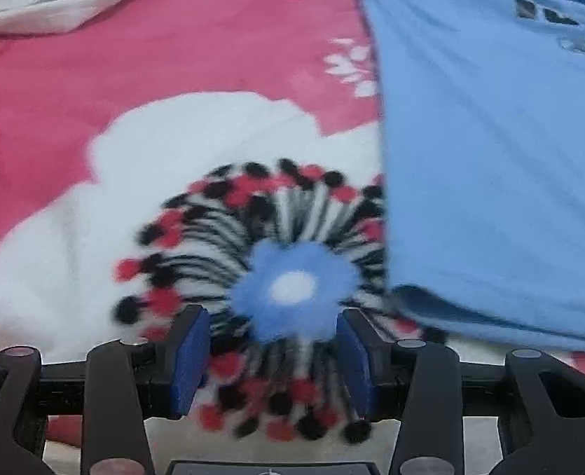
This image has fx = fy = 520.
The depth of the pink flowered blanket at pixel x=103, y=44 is 11.5 inches.
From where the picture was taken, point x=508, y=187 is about 9.3 inches away.
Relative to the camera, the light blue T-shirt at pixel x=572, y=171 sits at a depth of 10.0 inches.
